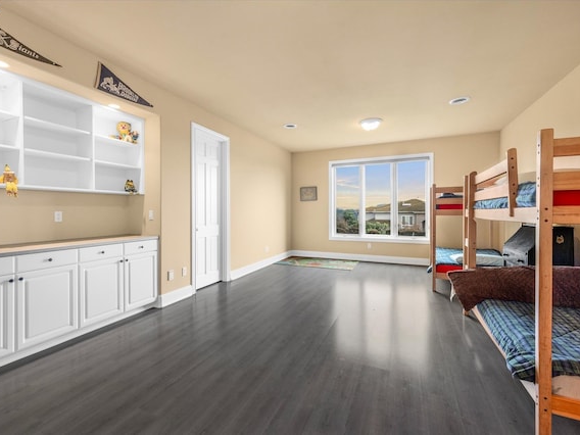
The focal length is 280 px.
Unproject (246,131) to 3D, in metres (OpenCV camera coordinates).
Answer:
(-0.83, -1.64, 5.25)

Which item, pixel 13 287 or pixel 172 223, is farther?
pixel 172 223

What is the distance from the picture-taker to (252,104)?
3.96 metres

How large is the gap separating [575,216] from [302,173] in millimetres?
5956

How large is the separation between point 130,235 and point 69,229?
0.65 m

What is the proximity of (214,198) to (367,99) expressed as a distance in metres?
2.75

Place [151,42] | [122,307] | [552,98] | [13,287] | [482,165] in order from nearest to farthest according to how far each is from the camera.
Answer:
[13,287], [151,42], [122,307], [552,98], [482,165]

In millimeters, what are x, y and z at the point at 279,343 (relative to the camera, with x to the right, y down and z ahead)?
(-101, 1141, 2504)

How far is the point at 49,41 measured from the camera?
232cm

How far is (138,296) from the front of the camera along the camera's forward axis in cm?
311

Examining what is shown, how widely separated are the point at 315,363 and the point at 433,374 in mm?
856

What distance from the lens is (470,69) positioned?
3.05 m

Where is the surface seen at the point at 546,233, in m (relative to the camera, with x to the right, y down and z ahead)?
(1.25, 0.08, 1.40)

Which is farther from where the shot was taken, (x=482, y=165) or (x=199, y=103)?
(x=482, y=165)

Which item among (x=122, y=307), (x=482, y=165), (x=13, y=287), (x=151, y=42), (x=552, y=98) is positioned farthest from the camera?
(x=482, y=165)

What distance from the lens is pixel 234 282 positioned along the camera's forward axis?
4.63 metres

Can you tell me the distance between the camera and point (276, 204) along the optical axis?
21.2ft

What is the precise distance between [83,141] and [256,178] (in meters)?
3.11

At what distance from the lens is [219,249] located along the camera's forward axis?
4.69 metres

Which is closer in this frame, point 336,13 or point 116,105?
point 336,13

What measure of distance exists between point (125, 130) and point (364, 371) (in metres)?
3.65

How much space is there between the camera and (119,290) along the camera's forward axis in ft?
9.51

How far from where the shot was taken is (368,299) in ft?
12.2
